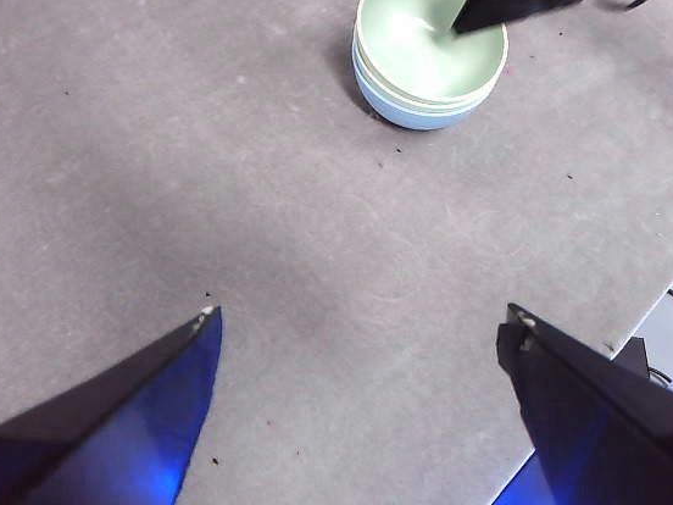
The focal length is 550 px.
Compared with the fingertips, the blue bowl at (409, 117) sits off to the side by 0.041m to the right.
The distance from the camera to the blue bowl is 0.490m.
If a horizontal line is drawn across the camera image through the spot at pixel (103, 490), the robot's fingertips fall above it.
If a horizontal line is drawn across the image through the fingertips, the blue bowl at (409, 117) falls above it.
